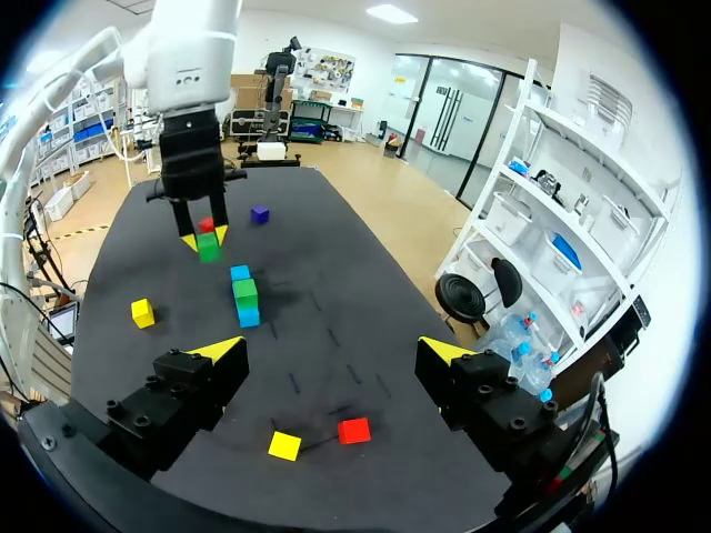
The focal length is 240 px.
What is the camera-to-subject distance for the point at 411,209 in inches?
95.00

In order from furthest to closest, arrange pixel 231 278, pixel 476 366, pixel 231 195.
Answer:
1. pixel 231 195
2. pixel 231 278
3. pixel 476 366

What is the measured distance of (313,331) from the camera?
347 mm

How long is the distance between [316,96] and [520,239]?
351.1cm

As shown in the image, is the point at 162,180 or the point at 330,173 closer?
the point at 162,180

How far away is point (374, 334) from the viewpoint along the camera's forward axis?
366 mm

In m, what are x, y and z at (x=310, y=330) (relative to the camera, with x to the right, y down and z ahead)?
(-0.046, 0.110, 0.348)

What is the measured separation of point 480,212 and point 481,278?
16.46 inches

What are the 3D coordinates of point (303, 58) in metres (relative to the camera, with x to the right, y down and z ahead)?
(-0.563, -3.109, 2.613)

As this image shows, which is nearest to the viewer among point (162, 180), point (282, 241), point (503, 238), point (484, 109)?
point (162, 180)

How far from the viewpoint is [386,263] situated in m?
0.505

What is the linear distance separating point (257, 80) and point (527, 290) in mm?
3550

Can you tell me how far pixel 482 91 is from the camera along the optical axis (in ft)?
6.955

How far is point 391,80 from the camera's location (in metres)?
3.326

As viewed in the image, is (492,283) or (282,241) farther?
(492,283)

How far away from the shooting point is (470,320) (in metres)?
0.970

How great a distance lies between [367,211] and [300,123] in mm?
1987

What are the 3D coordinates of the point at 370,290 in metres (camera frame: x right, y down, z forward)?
(0.057, 0.060, 0.437)

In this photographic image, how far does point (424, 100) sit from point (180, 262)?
159.20 inches

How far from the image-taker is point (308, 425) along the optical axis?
23.7 centimetres

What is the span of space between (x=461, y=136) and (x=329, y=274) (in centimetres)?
336.5

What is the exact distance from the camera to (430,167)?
3348 millimetres

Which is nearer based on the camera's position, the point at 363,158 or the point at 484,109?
the point at 484,109
